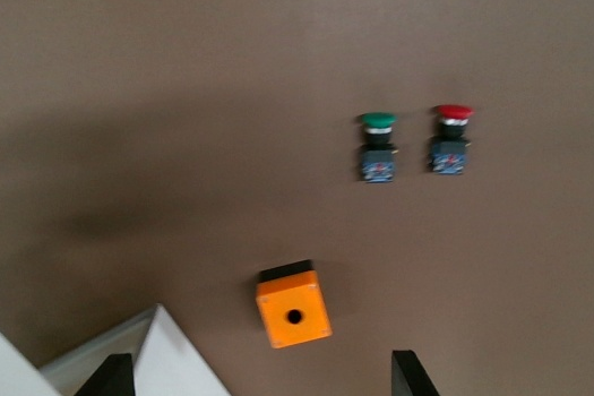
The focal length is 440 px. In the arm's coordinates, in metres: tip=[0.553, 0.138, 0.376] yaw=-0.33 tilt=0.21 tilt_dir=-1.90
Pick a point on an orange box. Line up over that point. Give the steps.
Orange box: pixel (291, 302)
Going straight down, the gripper lands at: (279, 148)
Offset right in the picture ≈ 0.013 m
Offset up in the picture ≈ -0.176 m
Picture right, in the arm's axes = (cos(yaw), sin(yaw)) = (cos(-0.33), sin(-0.33)) = (0.946, -0.324)
Picture up, in the arm's axes = (-sin(yaw), cos(yaw)) = (0.324, 0.946)
Move = offset right × picture right + offset up × picture up = 0.013 × (0.946, -0.324) + (-0.176) × (0.324, 0.946) = (-0.045, -0.171) m
Goal = tip + move = (0.553, 0.138) + (-0.045, -0.171) = (0.508, -0.033) m
Length of the move = √((-0.045)² + (-0.171)²) = 0.177 m
Lined up before the move (within 0.02 m)? 0.177 ≥ 0.02, so no
